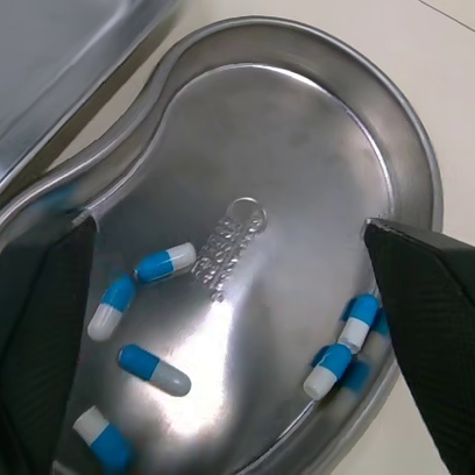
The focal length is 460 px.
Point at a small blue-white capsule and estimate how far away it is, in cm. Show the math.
Location: (141, 363)
Endpoints: (120, 351), (189, 389)
Size in the image = sqrt((189 - 120)**2 + (389 - 351)**2) = 79 px
Real size ~ 2.5 cm
Distance from the camera = focal length * real size / size in the image = 460 * 2.5 / 79 = 14.6 cm
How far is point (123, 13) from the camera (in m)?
0.196
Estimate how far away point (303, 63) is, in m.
0.186
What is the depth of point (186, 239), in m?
0.161
